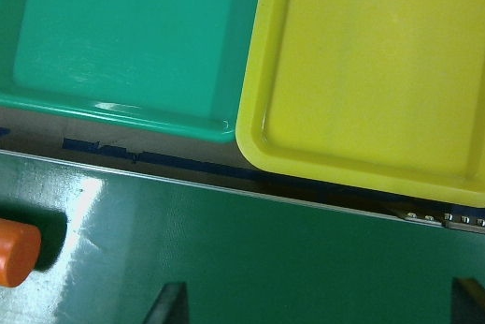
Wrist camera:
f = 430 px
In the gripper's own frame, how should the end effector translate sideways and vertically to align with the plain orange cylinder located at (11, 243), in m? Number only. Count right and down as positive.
[-0.210, 0.039]

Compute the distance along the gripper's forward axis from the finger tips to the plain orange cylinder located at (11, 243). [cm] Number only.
14.9

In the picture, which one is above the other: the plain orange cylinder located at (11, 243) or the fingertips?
the plain orange cylinder located at (11, 243)

